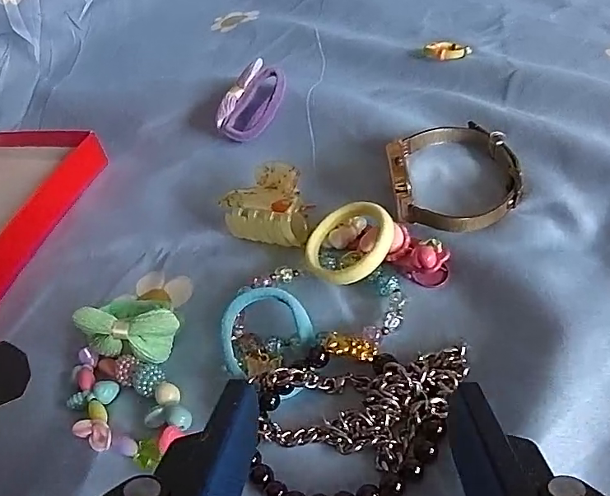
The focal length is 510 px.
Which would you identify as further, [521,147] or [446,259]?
[521,147]

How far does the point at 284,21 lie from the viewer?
1.264 feet

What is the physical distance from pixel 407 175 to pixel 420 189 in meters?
0.015

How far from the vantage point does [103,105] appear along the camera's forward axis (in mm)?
375

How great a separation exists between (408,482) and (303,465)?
0.112 feet

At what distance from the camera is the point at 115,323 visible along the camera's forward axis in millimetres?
193

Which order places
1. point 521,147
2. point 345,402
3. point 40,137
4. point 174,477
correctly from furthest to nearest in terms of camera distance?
point 40,137 > point 521,147 > point 345,402 > point 174,477

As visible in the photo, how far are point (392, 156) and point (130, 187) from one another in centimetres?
16.7

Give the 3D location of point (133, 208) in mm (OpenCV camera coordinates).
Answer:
(-99, -23, 282)

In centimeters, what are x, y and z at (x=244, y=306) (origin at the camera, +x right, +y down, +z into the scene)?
(-2.5, 2.4, 20.4)

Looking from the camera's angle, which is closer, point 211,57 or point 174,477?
point 174,477

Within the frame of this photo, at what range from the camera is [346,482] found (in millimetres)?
142

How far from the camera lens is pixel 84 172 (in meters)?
0.315

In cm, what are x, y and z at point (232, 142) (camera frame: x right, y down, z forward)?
(-4.3, -6.2, 29.3)

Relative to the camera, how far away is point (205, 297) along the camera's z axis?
0.219 m

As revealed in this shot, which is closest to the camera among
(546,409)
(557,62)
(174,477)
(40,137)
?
(174,477)

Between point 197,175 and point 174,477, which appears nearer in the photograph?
point 174,477

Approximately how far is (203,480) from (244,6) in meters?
0.449

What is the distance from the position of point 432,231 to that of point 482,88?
0.103m

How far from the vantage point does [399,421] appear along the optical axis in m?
0.152

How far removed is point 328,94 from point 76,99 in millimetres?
253

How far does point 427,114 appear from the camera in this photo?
0.248m

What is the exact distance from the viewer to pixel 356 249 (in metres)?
0.205
